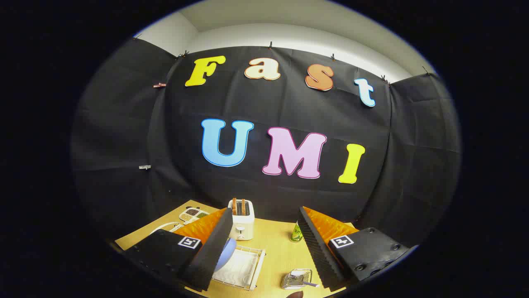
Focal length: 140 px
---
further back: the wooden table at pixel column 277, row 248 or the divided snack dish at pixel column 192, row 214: the divided snack dish
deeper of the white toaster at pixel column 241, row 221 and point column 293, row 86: point column 293, row 86
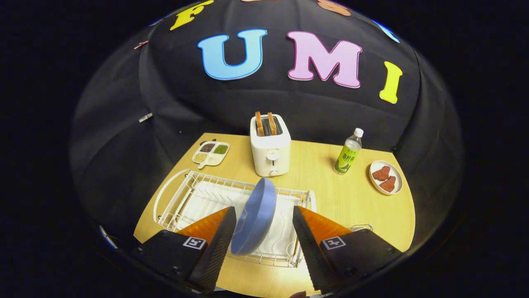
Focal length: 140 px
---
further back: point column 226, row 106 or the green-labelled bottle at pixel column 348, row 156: point column 226, row 106
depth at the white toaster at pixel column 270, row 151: 39.0 centimetres
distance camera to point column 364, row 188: 40.4 centimetres
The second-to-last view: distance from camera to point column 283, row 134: 74.8 centimetres
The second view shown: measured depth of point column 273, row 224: 32.6 centimetres
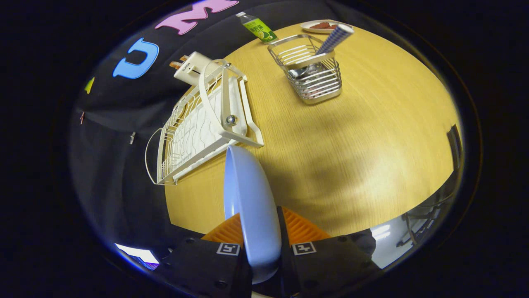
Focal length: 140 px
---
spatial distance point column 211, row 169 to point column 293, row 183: 19.8 centimetres
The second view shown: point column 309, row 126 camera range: 64.4 centimetres
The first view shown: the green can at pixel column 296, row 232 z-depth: 51.2 centimetres
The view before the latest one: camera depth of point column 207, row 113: 65.2 centimetres
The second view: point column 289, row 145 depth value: 39.6 centimetres
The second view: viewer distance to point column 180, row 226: 29.9 centimetres
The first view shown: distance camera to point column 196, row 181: 79.3 centimetres
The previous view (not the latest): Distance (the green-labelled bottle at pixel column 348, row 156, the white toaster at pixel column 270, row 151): 26.8 centimetres
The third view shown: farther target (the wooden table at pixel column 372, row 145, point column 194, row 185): point column 194, row 185
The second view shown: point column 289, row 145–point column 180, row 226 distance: 45.6 centimetres
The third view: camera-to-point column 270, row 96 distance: 25.8 centimetres
